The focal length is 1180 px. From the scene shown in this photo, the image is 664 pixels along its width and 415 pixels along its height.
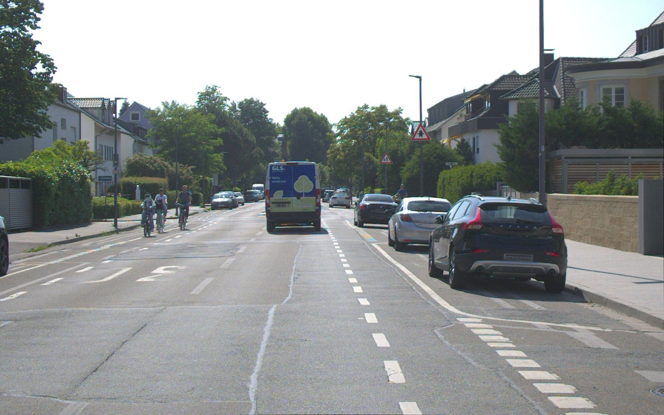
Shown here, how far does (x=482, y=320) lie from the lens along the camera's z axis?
1419 cm

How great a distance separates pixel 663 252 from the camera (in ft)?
82.9

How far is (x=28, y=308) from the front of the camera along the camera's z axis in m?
16.0

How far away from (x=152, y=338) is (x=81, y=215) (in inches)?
1620

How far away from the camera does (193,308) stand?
15196 millimetres

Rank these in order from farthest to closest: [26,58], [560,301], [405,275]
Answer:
[26,58]
[405,275]
[560,301]

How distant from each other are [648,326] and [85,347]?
6.78m

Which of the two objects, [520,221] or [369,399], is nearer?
[369,399]

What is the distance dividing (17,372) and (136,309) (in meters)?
5.18

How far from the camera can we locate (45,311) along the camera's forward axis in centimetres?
1523

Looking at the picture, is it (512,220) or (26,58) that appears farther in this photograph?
(26,58)

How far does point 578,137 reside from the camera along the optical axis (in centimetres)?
3943

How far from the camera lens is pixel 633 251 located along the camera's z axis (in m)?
26.9

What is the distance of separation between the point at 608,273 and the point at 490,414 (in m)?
13.1

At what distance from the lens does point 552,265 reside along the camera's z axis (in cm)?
1782

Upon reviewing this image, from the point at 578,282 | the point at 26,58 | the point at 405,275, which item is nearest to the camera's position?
the point at 578,282

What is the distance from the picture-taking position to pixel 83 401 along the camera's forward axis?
8.65m

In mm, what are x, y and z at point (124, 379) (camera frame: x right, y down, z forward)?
(-1692, 1444, 9753)

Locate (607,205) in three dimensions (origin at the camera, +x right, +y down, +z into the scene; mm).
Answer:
(6921, 53, 29548)

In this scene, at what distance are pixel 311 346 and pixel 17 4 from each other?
171 ft

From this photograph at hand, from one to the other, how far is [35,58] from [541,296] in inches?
1765

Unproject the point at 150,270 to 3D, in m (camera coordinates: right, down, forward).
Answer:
(-3.48, 1.30, 22.96)

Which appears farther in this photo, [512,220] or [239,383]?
[512,220]
